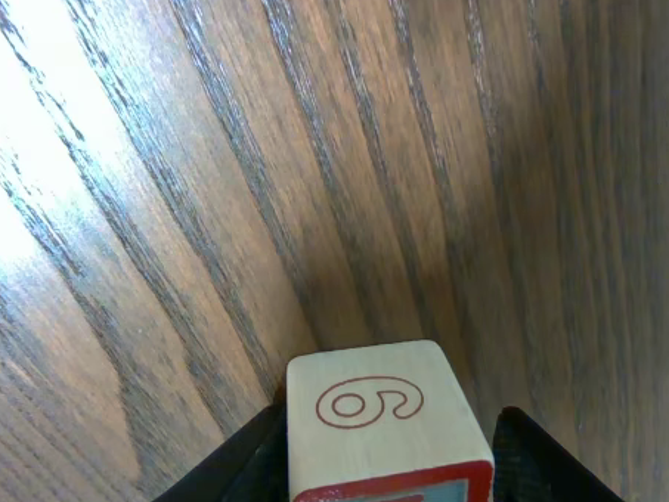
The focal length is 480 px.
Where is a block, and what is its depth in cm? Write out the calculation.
Position in the image: (390, 461)
Edges: (288, 434), (482, 434)
Size in pixels = 482 - 288 = 194 px
Real size: about 3.0 cm
Depth = focal length * real size / size in pixels = 480 * 3.0 / 194 = 7.4 cm
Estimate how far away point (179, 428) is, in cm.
9.4
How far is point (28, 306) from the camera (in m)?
0.077
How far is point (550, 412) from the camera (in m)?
0.114
